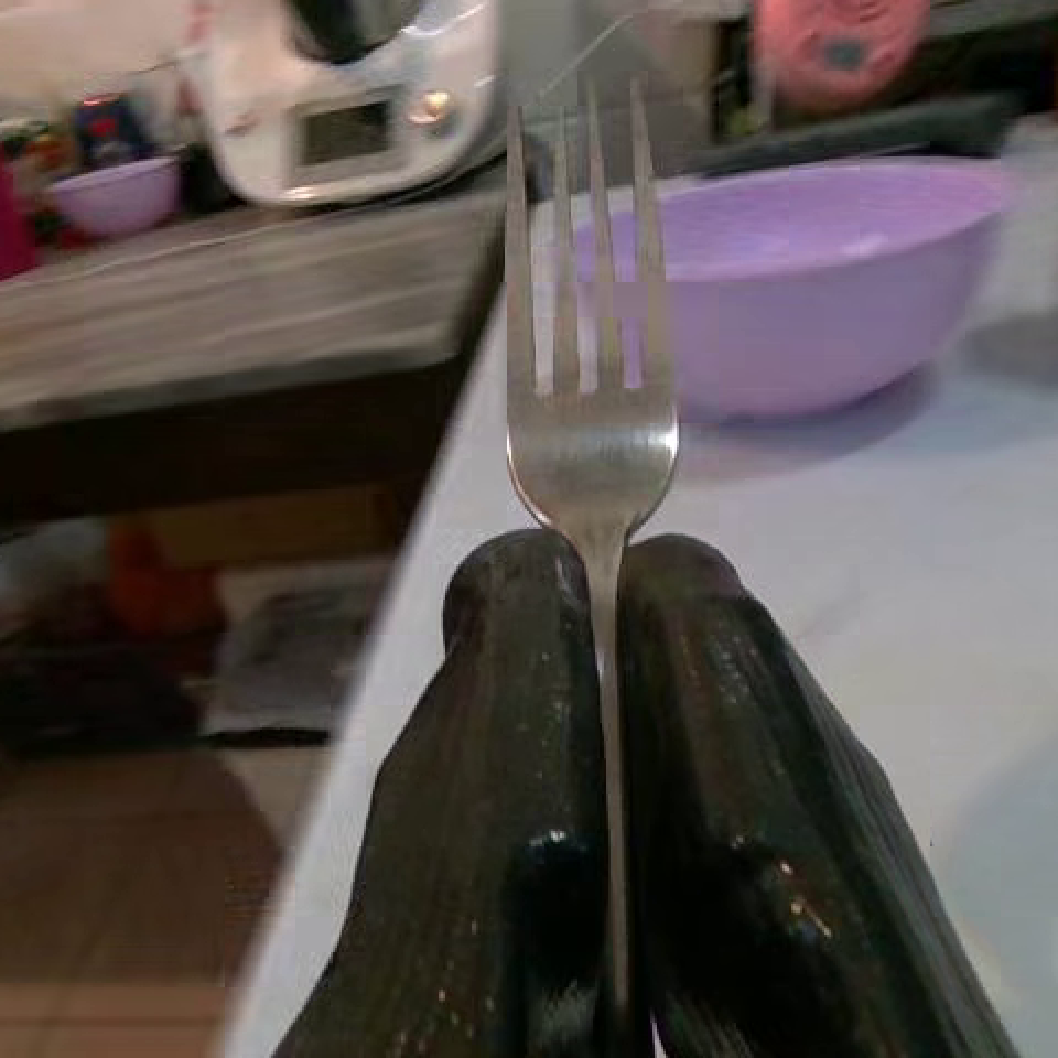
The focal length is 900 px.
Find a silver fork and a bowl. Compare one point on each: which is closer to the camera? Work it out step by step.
Silver fork: pixel (591, 452), depth ≈ 11.5 cm
Bowl: pixel (122, 199), depth ≈ 91.6 cm
Compare the depths: 11.5 < 91.6
Closer to the camera: silver fork
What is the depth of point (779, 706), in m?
0.066
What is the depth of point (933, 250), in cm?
23.4
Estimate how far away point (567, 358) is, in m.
0.123
